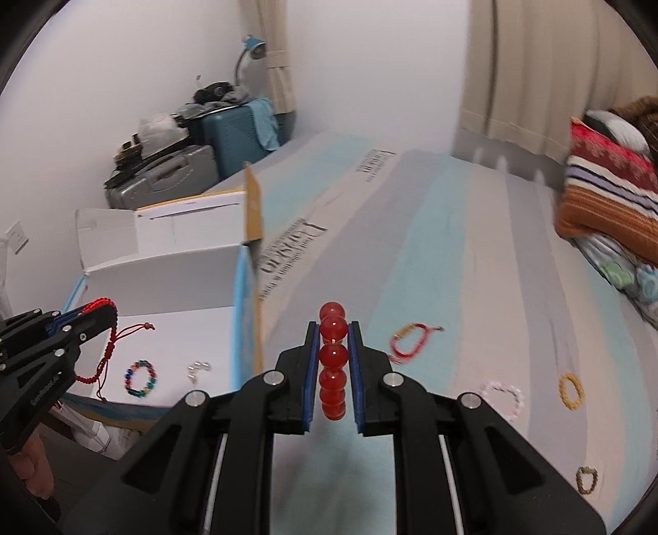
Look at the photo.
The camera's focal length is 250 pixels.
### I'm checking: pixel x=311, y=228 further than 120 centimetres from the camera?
nope

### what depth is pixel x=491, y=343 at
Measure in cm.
34.5

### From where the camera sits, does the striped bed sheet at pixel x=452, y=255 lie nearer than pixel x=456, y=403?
nope

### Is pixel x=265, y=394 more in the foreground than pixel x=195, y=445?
nope

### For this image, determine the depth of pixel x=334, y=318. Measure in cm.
12.4

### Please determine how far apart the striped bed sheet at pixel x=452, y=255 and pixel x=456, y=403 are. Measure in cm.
51.7

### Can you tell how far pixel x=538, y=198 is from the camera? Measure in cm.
73.0

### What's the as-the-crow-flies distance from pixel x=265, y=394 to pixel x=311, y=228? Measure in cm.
55.3

